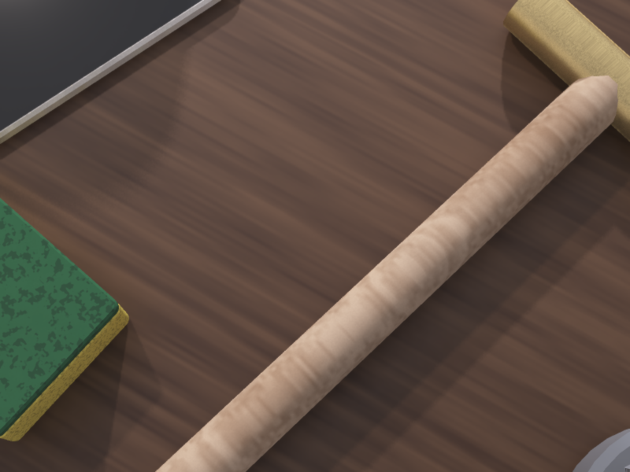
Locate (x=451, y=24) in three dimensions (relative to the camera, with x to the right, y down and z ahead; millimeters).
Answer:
(64, -99, 483)

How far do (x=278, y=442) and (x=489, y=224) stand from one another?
12.8cm

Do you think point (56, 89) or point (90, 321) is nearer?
point (90, 321)

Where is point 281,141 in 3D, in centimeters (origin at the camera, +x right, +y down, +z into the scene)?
(-1.5, -4.3, 46.7)

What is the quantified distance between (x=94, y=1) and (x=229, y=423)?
0.21 m

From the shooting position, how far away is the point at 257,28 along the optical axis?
482 mm

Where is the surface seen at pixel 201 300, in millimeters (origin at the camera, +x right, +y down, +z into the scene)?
(-49, 28, 447)

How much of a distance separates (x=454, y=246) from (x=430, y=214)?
0.108ft

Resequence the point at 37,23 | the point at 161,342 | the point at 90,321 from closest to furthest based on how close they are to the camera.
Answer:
the point at 90,321 → the point at 161,342 → the point at 37,23

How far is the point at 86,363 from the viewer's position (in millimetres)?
432

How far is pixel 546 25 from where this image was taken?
45.6 centimetres

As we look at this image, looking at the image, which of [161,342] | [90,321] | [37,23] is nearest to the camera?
[90,321]

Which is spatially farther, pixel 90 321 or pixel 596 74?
pixel 596 74

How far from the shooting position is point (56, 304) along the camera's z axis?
41.4 cm

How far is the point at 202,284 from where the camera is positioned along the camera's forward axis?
0.45 m

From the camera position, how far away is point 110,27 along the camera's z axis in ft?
1.55

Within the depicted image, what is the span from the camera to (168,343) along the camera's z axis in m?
0.44

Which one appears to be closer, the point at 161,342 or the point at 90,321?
the point at 90,321

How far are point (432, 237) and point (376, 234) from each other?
3.4 cm

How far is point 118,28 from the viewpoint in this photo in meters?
0.47

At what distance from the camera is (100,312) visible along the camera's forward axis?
0.41m

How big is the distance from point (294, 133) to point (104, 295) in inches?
4.57

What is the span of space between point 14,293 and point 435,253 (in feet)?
0.56
